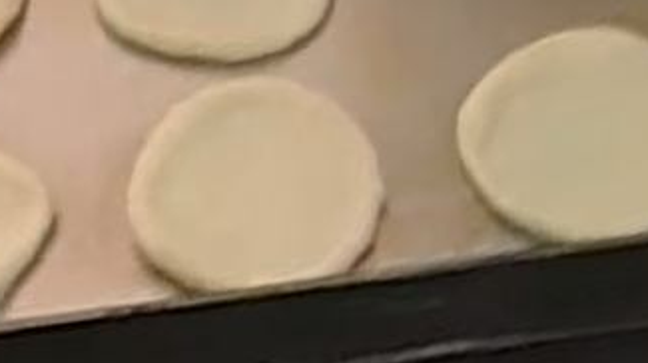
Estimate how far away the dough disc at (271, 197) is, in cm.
60.2
